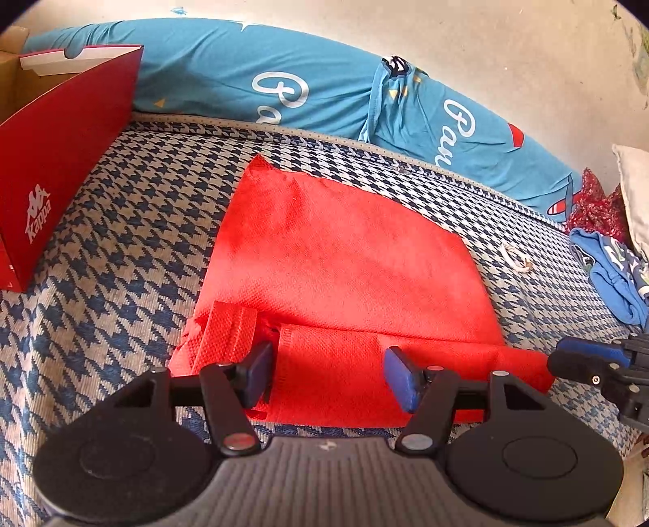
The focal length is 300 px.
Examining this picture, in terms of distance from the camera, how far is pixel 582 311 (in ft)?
1.16

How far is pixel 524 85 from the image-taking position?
1.561 feet

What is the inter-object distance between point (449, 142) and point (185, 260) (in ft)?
1.58

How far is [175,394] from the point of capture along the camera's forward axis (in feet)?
0.28

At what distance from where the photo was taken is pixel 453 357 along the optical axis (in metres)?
0.17

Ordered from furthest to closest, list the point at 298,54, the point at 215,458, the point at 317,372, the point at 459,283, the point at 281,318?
the point at 298,54, the point at 459,283, the point at 281,318, the point at 317,372, the point at 215,458

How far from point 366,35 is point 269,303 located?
0.51 m

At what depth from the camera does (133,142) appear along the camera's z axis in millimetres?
289

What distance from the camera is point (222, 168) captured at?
0.30m

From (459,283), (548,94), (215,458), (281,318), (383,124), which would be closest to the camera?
(215,458)

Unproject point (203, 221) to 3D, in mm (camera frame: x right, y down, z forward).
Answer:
(-103, -50, 234)

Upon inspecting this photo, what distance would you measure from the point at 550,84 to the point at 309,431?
2.852ft

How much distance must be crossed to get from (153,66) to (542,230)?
0.78 metres

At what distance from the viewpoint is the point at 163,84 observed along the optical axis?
0.32 m

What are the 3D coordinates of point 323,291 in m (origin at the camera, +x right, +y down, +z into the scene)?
(-0.002, 0.006, 0.186)

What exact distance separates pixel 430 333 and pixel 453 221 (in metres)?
0.24

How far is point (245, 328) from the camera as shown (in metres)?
0.14

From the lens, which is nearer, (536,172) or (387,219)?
(387,219)

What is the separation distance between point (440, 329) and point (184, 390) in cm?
16.3

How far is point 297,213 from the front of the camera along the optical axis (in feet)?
0.70

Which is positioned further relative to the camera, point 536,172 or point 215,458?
point 536,172

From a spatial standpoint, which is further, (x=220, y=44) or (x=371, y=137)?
(x=371, y=137)

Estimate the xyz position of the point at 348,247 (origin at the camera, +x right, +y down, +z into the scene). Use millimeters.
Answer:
(15, -25, 215)
